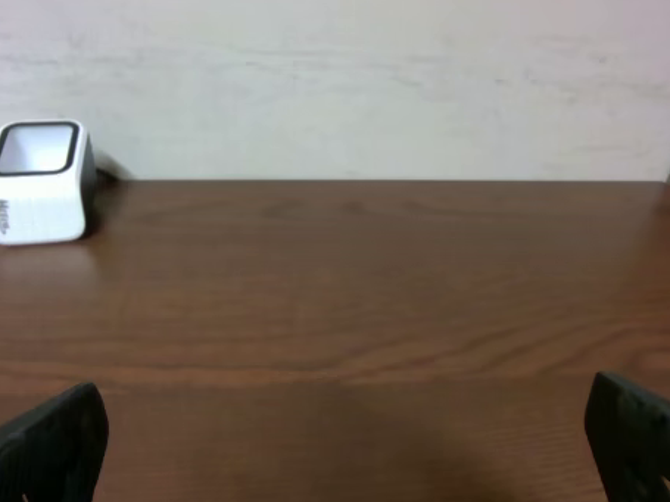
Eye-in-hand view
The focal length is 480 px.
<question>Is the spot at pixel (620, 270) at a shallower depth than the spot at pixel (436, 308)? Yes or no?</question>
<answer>No</answer>
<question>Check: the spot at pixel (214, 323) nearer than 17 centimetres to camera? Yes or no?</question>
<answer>No</answer>
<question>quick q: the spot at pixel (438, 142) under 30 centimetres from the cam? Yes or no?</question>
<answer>No</answer>
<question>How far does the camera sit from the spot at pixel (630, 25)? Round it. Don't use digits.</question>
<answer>Fifty-five centimetres</answer>
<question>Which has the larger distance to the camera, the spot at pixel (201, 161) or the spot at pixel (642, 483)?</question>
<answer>The spot at pixel (201, 161)</answer>
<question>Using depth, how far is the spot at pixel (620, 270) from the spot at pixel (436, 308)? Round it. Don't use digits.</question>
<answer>Twenty centimetres</answer>
